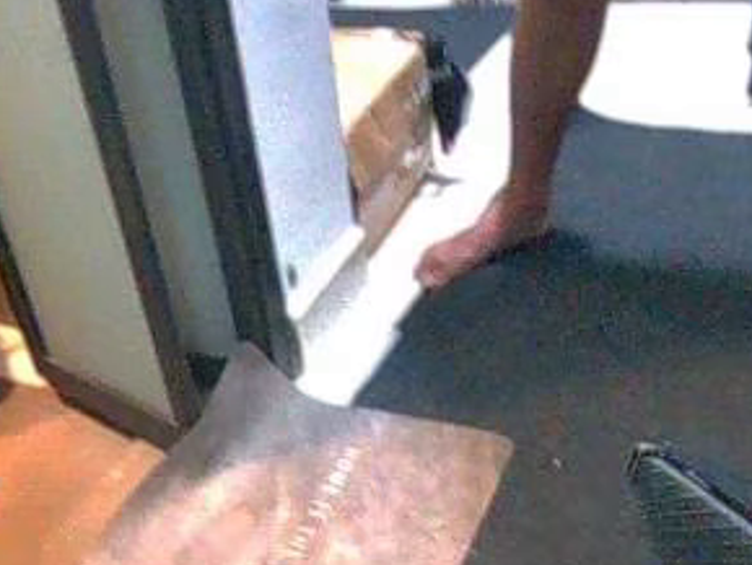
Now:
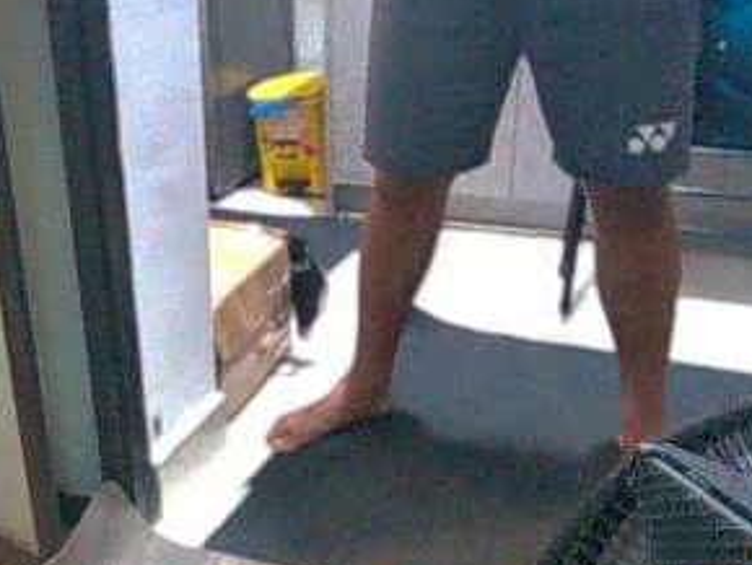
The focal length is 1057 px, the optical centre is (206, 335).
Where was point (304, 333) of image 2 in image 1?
[448, 146]
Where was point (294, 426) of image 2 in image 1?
[443, 257]
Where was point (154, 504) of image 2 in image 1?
[295, 359]
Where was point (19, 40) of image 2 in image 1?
out of view
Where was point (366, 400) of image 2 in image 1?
[524, 222]
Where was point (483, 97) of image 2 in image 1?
out of view
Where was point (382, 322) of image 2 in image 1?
[539, 133]
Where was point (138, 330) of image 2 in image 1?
[261, 175]
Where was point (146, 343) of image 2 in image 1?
[271, 188]
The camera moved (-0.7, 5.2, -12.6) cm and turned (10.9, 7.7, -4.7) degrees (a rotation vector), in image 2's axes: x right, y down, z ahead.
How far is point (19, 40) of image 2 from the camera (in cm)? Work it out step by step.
Match in image 1: out of view, so can't triangulate
Depth by eye ≈ 107.5 cm
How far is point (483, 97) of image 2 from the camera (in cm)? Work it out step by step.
Match in image 1: out of view, so can't triangulate
Depth by eye ≈ 124.6 cm
